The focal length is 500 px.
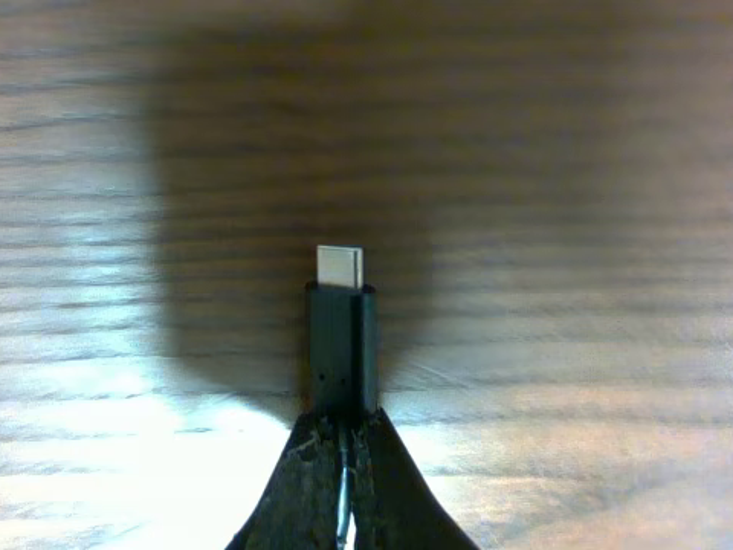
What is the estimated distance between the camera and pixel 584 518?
115 mm

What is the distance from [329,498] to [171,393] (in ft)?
0.126

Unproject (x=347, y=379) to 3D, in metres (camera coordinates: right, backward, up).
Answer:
(-0.003, -0.087, -0.018)

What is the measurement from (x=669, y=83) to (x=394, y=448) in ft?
0.231

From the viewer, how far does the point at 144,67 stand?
69 mm

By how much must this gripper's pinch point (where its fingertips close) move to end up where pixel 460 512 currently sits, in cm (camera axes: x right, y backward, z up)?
(2.8, -1.6, -1.8)

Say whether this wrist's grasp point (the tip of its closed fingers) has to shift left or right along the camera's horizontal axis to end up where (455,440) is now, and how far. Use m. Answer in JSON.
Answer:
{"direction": "right", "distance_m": 0.025}

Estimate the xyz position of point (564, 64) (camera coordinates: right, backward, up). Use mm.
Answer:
(30, -77, 32)

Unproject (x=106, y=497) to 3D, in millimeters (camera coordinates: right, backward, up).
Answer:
(-54, -98, -46)

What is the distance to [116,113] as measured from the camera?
0.231ft

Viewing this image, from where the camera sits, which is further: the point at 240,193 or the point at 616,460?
the point at 616,460

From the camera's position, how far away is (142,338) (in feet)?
0.279

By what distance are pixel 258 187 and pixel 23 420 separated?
64mm

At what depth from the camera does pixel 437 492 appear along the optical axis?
0.108 m

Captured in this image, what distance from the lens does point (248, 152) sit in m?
0.076

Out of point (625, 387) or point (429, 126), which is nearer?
point (429, 126)

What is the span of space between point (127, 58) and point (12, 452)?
0.078 meters

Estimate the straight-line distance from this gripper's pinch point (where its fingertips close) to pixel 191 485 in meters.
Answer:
0.030

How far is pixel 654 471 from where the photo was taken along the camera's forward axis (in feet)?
0.365

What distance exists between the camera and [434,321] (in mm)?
91

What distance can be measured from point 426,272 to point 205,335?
0.133ft

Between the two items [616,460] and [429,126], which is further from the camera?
[616,460]

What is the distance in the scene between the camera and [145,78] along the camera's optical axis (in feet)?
0.228

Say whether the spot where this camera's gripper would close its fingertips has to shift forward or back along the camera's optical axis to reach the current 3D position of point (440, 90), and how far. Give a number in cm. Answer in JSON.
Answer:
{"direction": "back", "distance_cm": 1.9}
